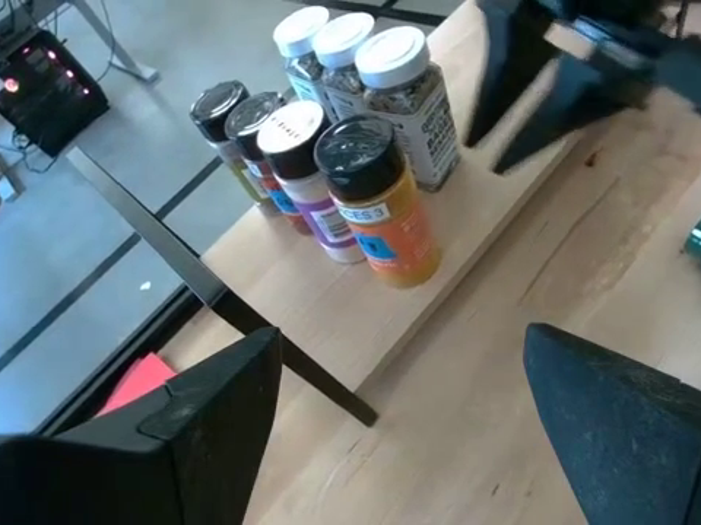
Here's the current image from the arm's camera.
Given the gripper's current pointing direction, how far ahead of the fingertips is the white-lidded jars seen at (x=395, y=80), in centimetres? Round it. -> 21 centimeters
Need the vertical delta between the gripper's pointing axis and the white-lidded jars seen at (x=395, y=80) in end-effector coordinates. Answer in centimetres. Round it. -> 6 centimeters up
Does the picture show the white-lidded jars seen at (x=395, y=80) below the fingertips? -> no
